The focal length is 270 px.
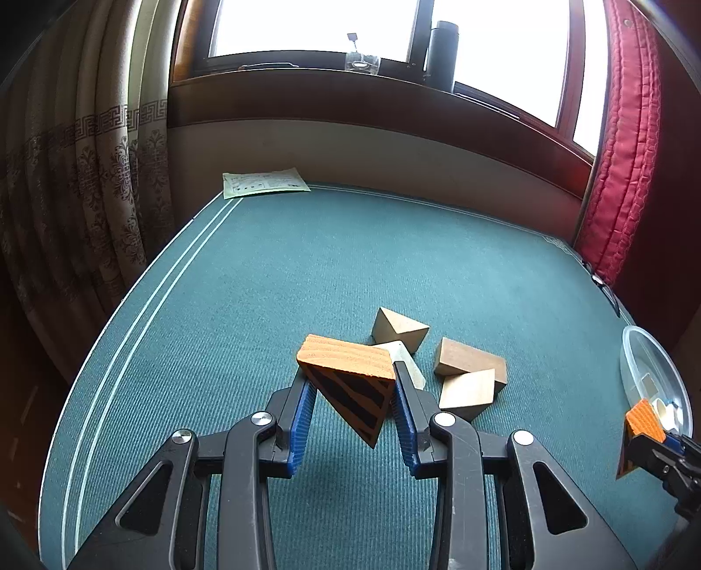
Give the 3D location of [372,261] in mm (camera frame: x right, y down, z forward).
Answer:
(24, -40, 297)

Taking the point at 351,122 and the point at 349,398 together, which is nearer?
the point at 349,398

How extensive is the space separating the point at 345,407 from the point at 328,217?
303 mm

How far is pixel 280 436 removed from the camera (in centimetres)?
7.4

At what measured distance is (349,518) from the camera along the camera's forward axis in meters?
0.108

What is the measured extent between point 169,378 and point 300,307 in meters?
0.123

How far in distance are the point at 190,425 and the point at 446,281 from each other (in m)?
0.279

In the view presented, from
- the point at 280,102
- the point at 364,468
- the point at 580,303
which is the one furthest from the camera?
the point at 280,102

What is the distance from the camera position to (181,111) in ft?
1.317

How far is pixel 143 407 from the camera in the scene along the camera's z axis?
12.8cm

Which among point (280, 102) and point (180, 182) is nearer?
point (280, 102)

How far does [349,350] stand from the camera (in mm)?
113

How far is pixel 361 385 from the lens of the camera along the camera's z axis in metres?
0.102

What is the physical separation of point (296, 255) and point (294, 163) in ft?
1.059

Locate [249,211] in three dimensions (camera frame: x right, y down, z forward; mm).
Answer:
(-143, -121, 351)

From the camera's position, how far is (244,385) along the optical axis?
16.2 cm

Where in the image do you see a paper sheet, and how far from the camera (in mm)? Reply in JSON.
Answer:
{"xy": [263, 182], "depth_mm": 424}

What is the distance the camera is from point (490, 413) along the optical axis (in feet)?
0.555
